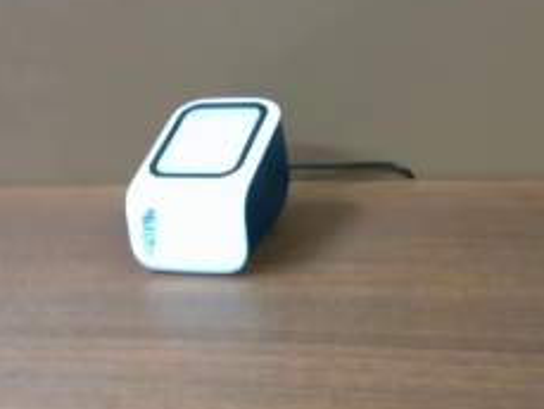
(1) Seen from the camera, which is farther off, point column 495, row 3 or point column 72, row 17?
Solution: point column 72, row 17
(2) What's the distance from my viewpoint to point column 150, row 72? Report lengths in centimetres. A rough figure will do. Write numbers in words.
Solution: sixty-seven centimetres
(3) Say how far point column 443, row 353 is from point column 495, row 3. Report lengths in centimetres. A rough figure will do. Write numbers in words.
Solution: twenty-eight centimetres
